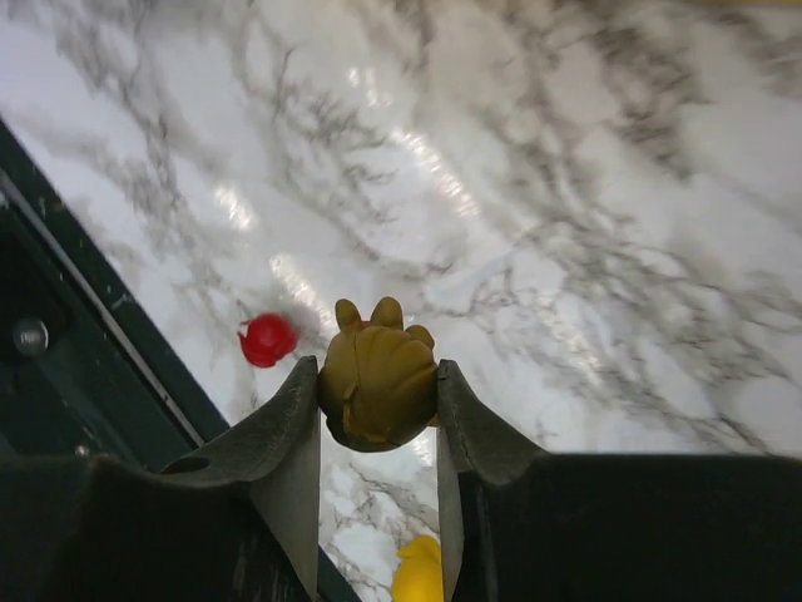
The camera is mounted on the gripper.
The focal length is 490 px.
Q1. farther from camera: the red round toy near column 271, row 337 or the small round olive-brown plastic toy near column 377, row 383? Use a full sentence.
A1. Of the red round toy near column 271, row 337 and the small round olive-brown plastic toy near column 377, row 383, the one sitting further away is the red round toy.

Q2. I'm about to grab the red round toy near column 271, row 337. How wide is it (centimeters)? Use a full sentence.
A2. Measured across, the red round toy near column 271, row 337 comes to 3.6 cm.

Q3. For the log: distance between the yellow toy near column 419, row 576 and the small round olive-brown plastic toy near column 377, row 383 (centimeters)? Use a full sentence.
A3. A string stretched from the yellow toy near column 419, row 576 to the small round olive-brown plastic toy near column 377, row 383 would measure 26.9 cm.

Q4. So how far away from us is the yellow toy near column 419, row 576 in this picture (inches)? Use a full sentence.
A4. The distance between the lens and the yellow toy near column 419, row 576 is 13.3 in.

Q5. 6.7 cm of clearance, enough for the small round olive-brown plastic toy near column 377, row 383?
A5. Yep

